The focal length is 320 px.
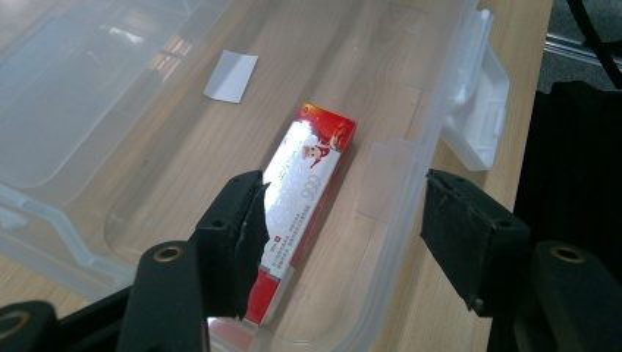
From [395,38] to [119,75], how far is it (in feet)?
0.818

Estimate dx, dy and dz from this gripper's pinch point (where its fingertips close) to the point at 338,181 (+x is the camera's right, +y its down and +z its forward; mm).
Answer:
(10, -4, 120)

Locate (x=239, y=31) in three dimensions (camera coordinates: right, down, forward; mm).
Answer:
(-67, -136, 298)

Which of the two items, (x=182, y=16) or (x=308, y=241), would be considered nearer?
(x=308, y=241)

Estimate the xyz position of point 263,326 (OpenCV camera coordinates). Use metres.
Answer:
(-0.029, 0.092, 0.194)

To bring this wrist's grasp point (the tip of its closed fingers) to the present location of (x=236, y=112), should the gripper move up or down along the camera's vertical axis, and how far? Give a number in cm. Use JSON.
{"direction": "up", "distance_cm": 6.0}

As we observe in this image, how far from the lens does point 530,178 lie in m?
0.275

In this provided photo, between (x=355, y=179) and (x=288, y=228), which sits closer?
(x=288, y=228)

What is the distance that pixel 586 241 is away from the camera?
25.1 centimetres

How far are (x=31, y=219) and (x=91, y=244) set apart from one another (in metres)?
0.053

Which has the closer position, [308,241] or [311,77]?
[308,241]

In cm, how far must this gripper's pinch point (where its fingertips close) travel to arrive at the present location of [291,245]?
8.3

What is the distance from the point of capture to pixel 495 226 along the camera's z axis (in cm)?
7.1

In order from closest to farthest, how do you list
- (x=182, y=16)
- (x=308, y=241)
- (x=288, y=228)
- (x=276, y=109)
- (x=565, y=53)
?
(x=288, y=228) < (x=308, y=241) < (x=276, y=109) < (x=182, y=16) < (x=565, y=53)

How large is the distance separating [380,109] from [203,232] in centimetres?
21.3

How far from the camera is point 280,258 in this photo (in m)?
0.184

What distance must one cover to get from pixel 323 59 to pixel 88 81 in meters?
0.207

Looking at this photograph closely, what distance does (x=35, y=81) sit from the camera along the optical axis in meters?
0.278

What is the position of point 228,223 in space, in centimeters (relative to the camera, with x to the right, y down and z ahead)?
(-2.0, 1.1, 7.6)

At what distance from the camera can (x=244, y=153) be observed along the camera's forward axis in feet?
0.802

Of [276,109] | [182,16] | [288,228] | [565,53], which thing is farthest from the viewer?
[565,53]

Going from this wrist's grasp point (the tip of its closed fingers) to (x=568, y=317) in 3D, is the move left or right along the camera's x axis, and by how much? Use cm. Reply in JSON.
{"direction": "right", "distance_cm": 3.4}

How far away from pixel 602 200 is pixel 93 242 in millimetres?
389

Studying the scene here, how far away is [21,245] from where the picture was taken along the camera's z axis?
0.717ft

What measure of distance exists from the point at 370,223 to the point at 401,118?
92 mm

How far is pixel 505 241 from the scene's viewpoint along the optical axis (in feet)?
0.232

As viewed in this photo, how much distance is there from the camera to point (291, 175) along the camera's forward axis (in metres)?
0.204
